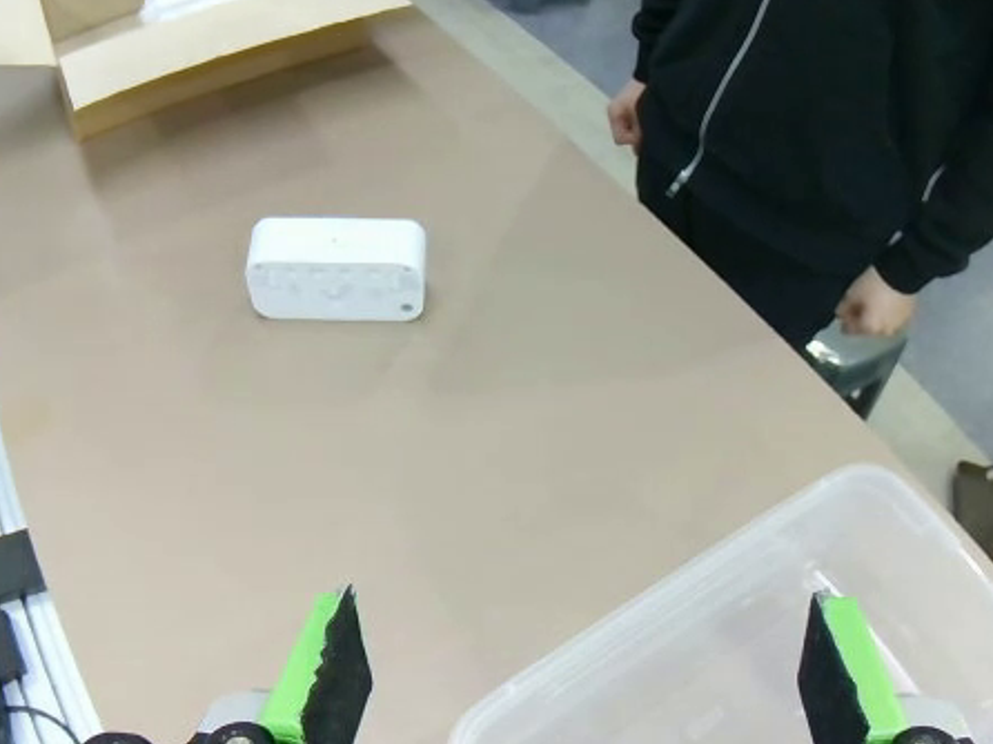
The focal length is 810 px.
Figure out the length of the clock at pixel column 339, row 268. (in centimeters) Estimated 13.6 cm.
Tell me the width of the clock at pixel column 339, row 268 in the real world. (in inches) 3.1 in
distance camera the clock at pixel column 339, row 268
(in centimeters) The depth is 57.9 cm.
